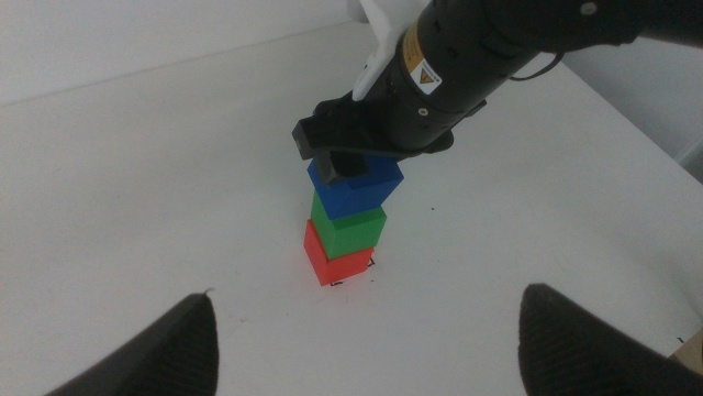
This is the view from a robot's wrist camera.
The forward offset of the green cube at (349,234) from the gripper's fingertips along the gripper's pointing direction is 0.283 metres.
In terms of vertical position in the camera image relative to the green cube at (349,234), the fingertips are further down.
